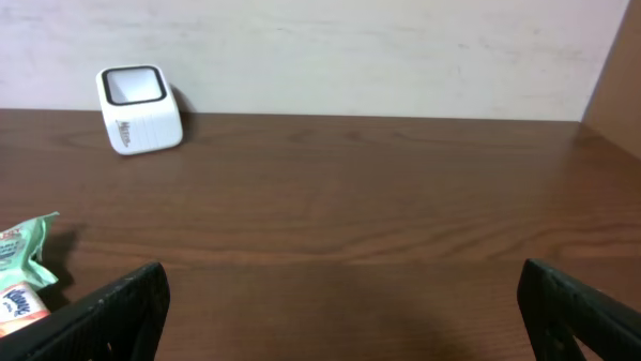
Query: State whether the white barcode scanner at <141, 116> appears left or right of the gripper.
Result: left
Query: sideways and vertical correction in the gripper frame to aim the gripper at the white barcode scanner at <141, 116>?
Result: left by 25.3 cm / down by 5.2 cm
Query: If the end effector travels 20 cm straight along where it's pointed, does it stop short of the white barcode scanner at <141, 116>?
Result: yes
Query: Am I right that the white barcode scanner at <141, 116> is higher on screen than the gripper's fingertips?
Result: yes
